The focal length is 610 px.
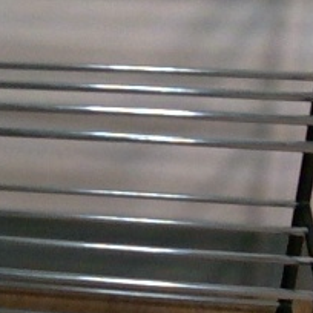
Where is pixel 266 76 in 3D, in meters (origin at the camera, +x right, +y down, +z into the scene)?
(0.117, -0.085, 0.675)

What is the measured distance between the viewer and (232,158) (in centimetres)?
74.9

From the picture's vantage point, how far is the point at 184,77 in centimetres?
69.2

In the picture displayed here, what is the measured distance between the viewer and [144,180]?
2.544ft

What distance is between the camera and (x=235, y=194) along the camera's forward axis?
776 millimetres

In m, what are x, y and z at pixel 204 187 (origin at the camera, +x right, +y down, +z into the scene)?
(0.061, 0.041, 0.778)

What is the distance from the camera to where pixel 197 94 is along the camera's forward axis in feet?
2.256

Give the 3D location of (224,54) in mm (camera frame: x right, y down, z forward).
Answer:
(73, -109, 682)

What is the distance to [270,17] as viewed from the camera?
2.168 feet

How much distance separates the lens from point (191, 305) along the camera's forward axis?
2.776ft

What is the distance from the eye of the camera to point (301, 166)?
2.395 ft

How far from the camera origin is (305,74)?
0.653 m

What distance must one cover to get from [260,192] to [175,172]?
0.359 feet

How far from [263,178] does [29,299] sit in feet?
1.193
